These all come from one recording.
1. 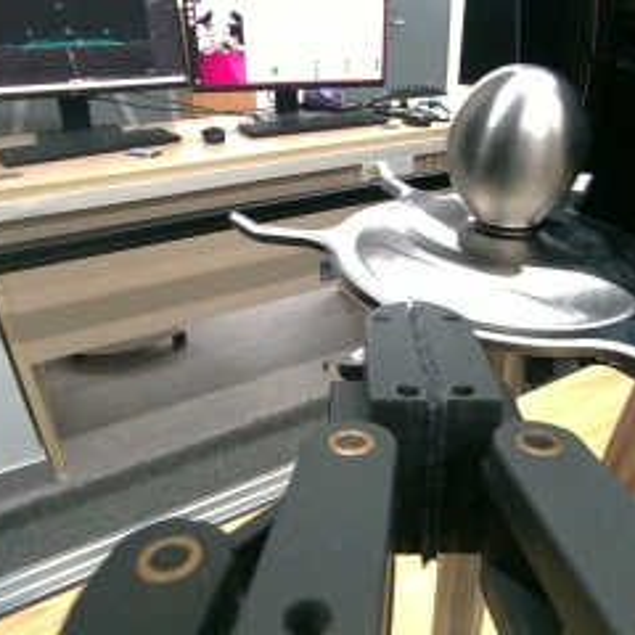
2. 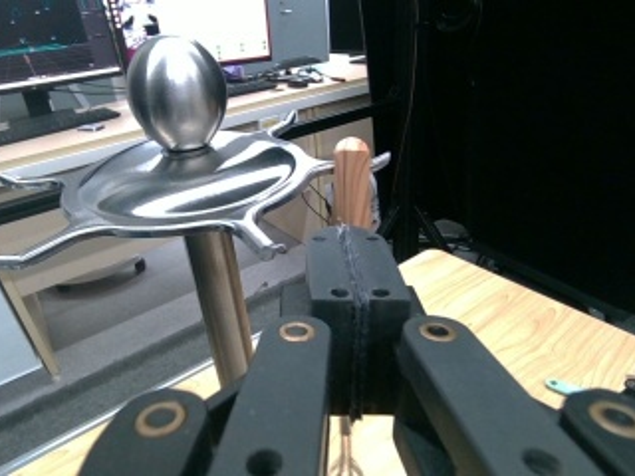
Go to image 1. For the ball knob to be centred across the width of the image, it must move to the left.
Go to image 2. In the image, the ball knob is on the left.
